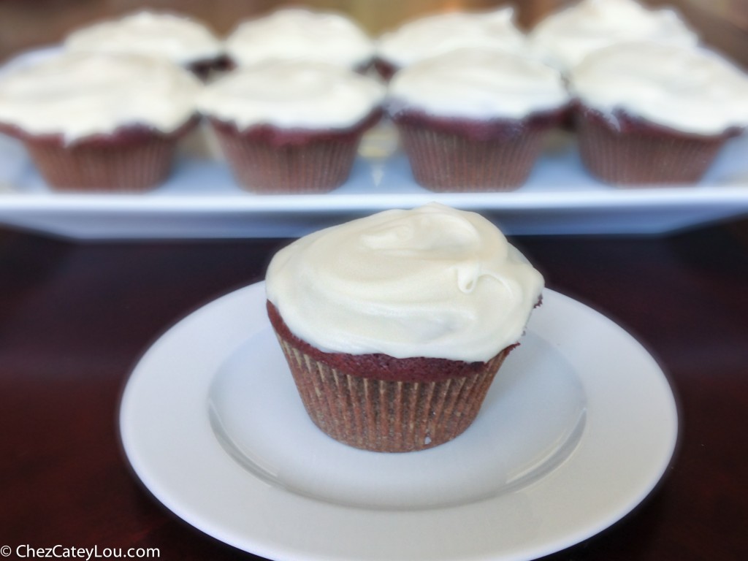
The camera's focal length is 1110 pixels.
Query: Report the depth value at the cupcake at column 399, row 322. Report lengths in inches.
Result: approximately 11.7 inches
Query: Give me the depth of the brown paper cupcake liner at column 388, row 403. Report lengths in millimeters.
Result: approximately 313 millimeters
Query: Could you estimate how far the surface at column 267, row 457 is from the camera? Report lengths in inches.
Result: approximately 12.1 inches
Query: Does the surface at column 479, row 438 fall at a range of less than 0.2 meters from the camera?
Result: no
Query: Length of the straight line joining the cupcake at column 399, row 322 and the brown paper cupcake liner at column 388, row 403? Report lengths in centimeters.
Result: approximately 2.9 centimeters
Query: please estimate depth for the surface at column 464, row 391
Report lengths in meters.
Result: approximately 0.314 meters
